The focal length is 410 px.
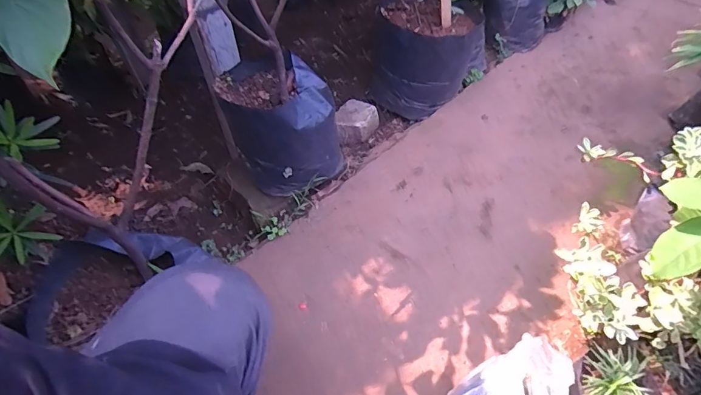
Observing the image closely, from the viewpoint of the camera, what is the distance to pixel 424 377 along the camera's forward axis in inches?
26.48

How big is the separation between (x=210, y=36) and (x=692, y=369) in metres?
0.947

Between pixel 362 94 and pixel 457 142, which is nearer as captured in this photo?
pixel 457 142

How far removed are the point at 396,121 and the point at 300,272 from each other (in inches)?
21.13

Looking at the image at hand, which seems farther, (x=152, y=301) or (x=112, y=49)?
(x=112, y=49)

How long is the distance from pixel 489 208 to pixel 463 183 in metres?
0.084

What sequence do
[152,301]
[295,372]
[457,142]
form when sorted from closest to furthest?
[152,301]
[295,372]
[457,142]

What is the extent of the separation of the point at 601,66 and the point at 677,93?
20.2 cm

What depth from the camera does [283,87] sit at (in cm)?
83.5

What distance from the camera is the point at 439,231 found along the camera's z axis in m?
0.858

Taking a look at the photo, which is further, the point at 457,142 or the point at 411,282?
the point at 457,142

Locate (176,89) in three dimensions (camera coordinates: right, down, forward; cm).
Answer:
(-57.0, -35.5, 133.6)

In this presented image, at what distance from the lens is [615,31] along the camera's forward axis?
4.181 ft

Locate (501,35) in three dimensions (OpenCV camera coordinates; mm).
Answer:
(449, -482, 1215)

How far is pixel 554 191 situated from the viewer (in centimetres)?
89.0

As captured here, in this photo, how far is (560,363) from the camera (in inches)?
21.54

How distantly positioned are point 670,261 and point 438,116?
0.714 metres

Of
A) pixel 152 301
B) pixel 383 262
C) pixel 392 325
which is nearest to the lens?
pixel 152 301

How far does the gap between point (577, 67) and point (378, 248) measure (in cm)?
84.4

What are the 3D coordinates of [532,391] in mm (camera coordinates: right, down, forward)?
(244, 259, 547)

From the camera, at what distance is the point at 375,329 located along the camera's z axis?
729mm

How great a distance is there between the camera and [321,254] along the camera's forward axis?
82.9cm

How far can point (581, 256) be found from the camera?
0.594m
